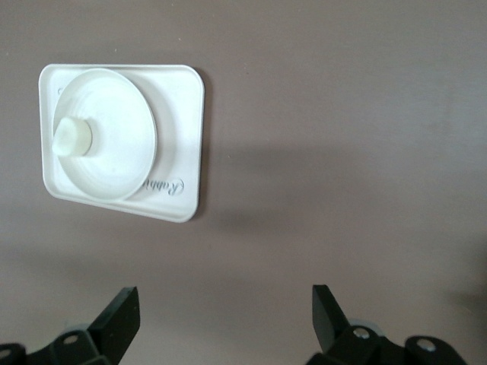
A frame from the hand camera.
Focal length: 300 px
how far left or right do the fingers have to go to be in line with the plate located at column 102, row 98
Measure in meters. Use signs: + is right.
-0.207
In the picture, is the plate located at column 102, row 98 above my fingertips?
yes
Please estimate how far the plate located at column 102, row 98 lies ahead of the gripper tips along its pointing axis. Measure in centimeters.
30.9
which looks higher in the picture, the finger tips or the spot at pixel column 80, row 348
the finger tips
